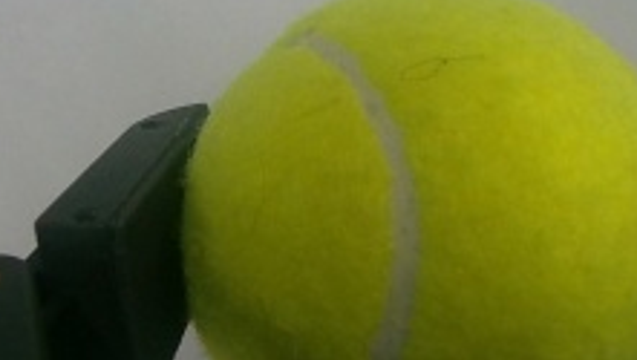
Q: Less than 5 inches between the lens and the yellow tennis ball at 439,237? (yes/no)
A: Yes
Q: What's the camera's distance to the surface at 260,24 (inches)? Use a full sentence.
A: From the lens, the surface at 260,24 is about 6.2 inches away.
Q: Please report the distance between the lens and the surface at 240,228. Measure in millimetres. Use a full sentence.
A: The surface at 240,228 sits 73 millimetres from the camera.
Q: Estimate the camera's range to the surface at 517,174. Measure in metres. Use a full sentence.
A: Measured from the camera, the surface at 517,174 is 0.063 metres away.
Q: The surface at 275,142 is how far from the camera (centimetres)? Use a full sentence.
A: From the lens, the surface at 275,142 is about 7.2 centimetres away.
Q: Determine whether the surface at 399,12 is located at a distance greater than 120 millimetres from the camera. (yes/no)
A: No
